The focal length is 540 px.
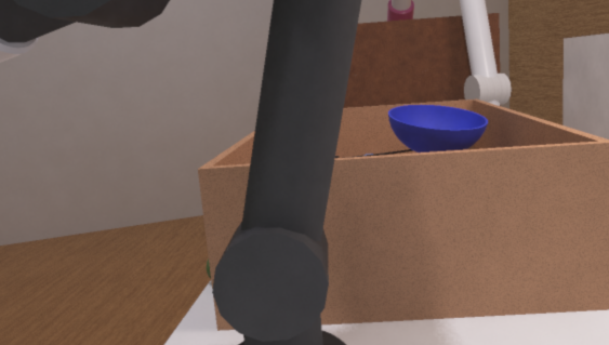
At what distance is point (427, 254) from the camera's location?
0.53 meters

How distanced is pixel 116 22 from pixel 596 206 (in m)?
0.45

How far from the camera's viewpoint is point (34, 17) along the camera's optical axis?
0.33m

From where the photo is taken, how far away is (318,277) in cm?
37.4

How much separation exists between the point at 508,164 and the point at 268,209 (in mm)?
253

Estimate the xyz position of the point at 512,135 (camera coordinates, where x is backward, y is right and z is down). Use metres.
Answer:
(-0.798, 0.315, -0.056)

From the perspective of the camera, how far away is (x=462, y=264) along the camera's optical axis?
0.53 metres

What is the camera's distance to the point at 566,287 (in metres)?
0.52

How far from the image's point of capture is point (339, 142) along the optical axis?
110.7cm

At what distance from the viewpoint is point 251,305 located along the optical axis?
380 millimetres

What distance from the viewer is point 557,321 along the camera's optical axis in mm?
510

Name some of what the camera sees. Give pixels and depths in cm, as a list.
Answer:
- bowl (436, 120): 90.6 cm

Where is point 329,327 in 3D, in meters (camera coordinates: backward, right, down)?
(-0.548, 0.026, 0.157)

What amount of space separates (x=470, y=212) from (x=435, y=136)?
0.27 m
